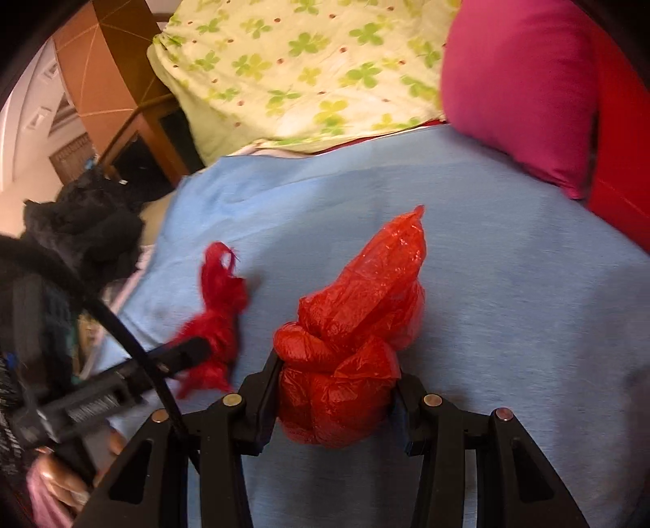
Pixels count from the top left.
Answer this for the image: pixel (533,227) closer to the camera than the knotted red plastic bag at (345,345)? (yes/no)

no

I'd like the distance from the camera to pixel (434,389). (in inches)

The distance from the camera to pixel (434,389) is 4.5in.

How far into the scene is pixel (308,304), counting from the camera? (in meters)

The camera sees pixel (308,304) at a depth of 0.108m.

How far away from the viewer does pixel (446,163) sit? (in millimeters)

From the lens, pixel (446,163) is about 273mm away.

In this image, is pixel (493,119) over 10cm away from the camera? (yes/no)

yes

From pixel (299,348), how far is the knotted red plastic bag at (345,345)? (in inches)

Straight-line distance, pixel (299,348) to the knotted red plastic bag at (345,345): 0.7in.

